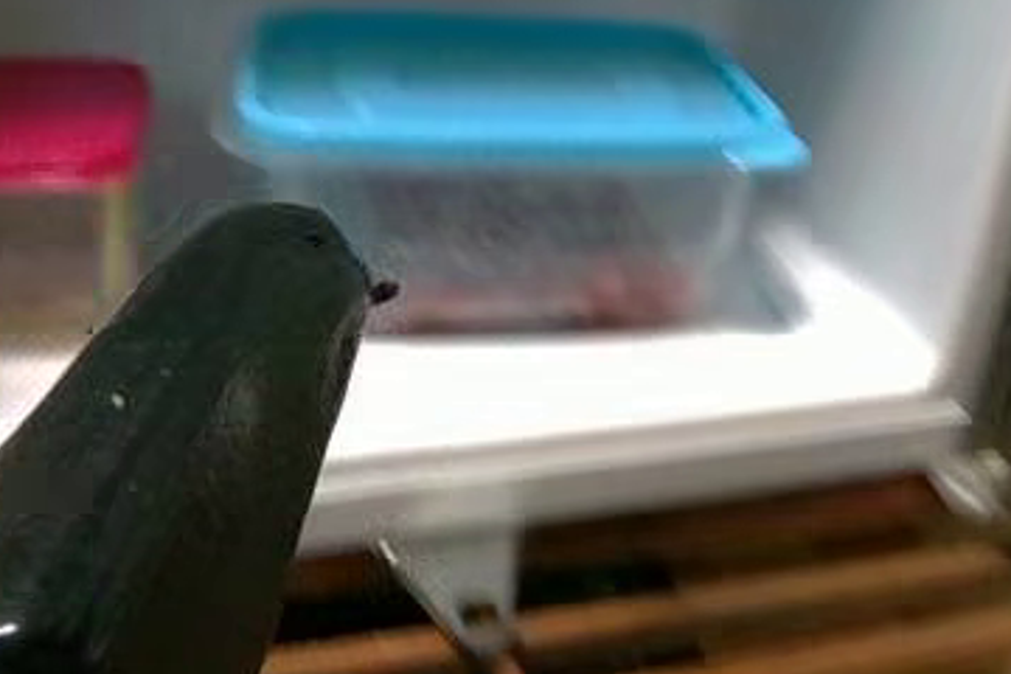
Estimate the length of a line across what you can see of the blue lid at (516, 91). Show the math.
Physical size ≈ 18.8 cm
Endpoints: (237, 83), (770, 100)
Size in pixels = √((770 - 237)² + (100 - 83)²) = 533 px
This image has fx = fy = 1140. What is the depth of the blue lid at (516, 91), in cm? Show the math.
Distance from the camera = focal length · physical size / size in pixels = 1140 · 18.8 / 533 = 40.2 cm
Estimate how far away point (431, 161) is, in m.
0.36
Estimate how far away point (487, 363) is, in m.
0.39
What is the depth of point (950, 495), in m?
0.41
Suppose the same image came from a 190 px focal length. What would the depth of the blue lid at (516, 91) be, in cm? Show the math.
Distance from the camera = focal length · physical size / size in pixels = 190 · 18.8 / 533 = 6.7 cm
